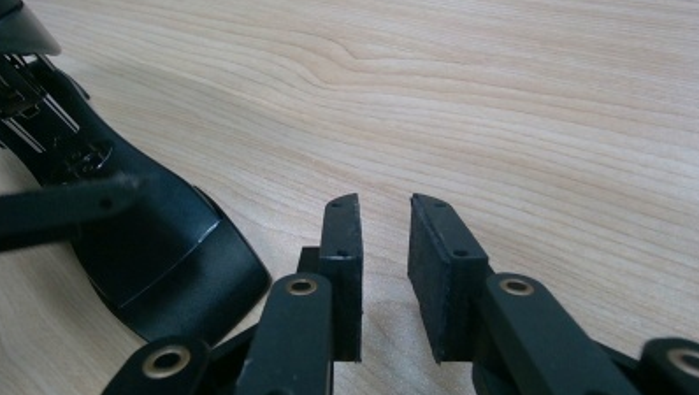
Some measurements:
Input: Who is nearer to the camera, the point at (x=222, y=280) or the point at (x=383, y=176)?
Output: point at (x=222, y=280)
Input: Who is nearer to the camera, the point at (x=260, y=171) or the point at (x=403, y=258)?
Output: point at (x=403, y=258)
Input: Who is nearer to the camera, the point at (x=438, y=267) or the point at (x=266, y=209)?
Output: point at (x=438, y=267)
